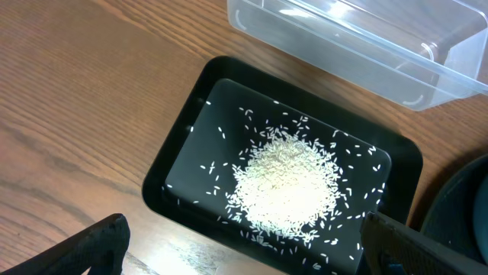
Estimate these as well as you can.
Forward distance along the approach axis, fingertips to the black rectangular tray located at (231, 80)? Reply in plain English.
It's 24.4 centimetres.

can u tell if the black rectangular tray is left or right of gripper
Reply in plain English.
My answer: left.

